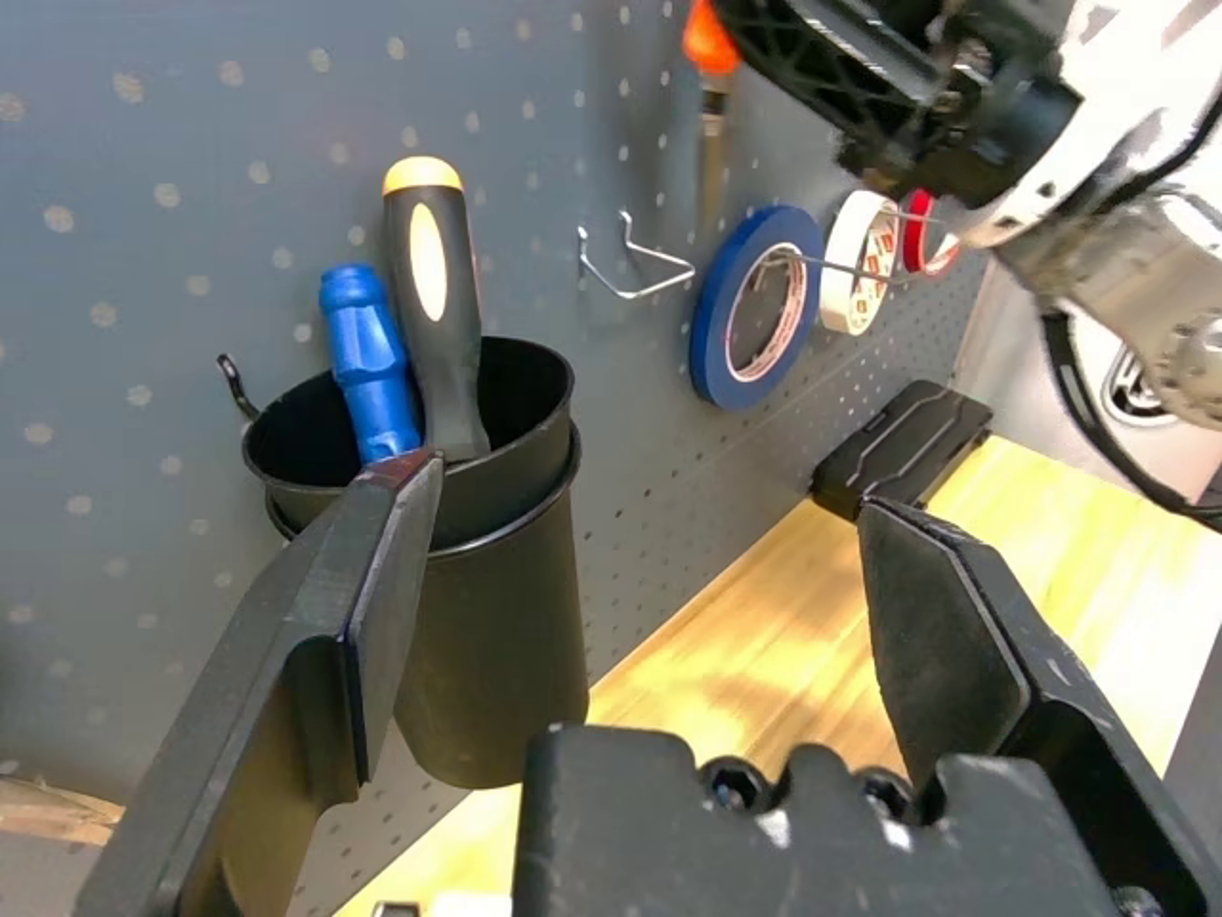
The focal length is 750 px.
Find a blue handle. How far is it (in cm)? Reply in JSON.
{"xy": [367, 348], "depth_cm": 21.0}
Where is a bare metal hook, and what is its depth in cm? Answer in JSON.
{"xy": [583, 237], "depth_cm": 30.9}
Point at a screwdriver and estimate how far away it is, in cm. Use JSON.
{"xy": [711, 48], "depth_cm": 25.3}
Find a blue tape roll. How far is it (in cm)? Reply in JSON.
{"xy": [778, 230], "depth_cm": 40.0}
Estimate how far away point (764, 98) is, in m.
0.365
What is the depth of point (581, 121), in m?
0.287
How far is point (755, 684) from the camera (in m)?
0.494
